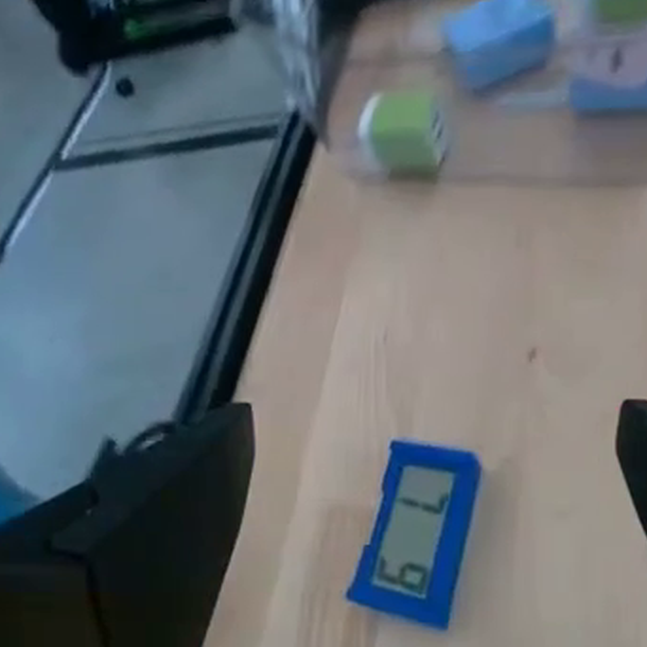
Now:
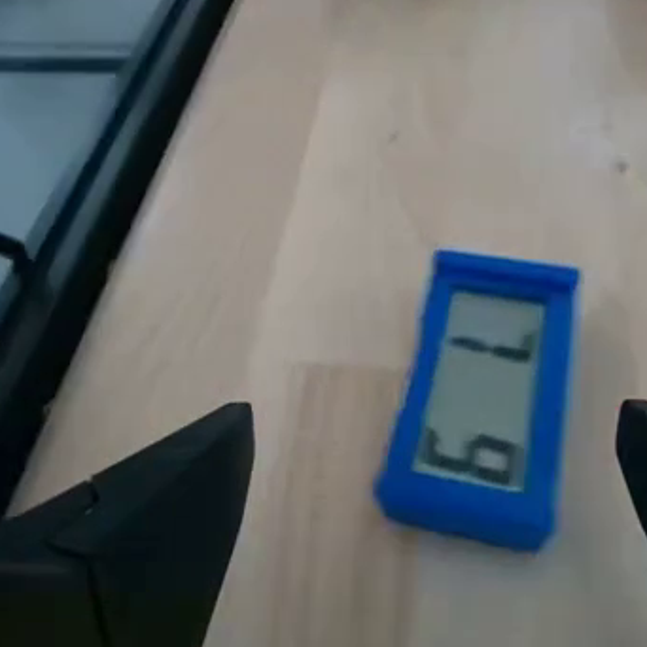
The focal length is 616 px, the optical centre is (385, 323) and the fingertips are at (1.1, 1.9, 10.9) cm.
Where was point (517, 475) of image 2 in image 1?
[424, 587]
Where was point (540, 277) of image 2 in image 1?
[451, 458]
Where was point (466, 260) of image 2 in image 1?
[409, 447]
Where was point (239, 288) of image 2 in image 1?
[291, 449]
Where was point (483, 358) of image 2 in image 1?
[415, 511]
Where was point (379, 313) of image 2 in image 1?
[370, 469]
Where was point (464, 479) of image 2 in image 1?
[398, 589]
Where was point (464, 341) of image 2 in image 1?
[406, 500]
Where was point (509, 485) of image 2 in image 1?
[420, 593]
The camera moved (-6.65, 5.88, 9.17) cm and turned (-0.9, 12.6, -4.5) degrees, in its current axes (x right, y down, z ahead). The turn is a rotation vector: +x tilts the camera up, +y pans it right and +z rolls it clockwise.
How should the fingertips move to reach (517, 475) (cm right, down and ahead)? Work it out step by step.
Same point in image 1: (424, 587)
Lens distortion: small
With the camera's turn undone = (424, 587) rotated by (0.9, -12.6, 4.5) degrees = (267, 576)
Shift in x = 267 − 517 = -250 px
Pixels from centre = 267 − 385 = -118 px
Depth = (focal length × move right − pixels from centre × move ahead) / shift = (616 × (-6.65) − (-118) × 9.17) / (-250) = (-4096.4 − (-1082.06)) / (-250) = -3014.34 / (-250) = 12.1 cm
Right of the camera = (x − centre x) × depth / focal length = (517 − 385) × 12.1 / 616 = 2.6 cm
Down from the camera = (y − centre y) × depth / focal length = (475 − 323) × 12.1 / 616 = 3.0 cm
From the fingertips = (right, down, depth) − fingertips = (2.6, 3.0, 12.1) − (1.1, 1.9, 10.9) = (1.5, 1.1, 1.2) cm
Would the fingertips close on that exact spot? maybe
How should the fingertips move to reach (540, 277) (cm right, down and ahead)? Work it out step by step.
Same point in image 1: (451, 458)
Lens distortion: small
With the camera's turn undone = (451, 458) rotated by (0.9, -12.6, 4.5) degrees = (305, 448)
Shift in x = 305 − 540 = -235 px
Pixels from centre = 305 − 385 = -80 px
Depth = (focal length × move right − pixels from centre × move ahead) / shift = (616 × (-6.65) − (-80) × 9.17) / (-235) = (-4096.4 − (-733.6)) / (-235) = -3362.8 / (-235) = 14.3 cm
Right of the camera = (x − centre x) × depth / focal length = (540 − 385) × 14.3 / 616 = 3.6 cm
Down from the camera = (y − centre y) × depth / focal length = (277 − 323) × 14.3 / 616 = -1.1 cm
From the fingertips = (right, down, depth) − fingertips = (3.6, -1.1, 14.3) − (1.1, 1.9, 10.9) = (2.5, -3.0, 3.4) cm
Would the fingertips close on that exact spot? no
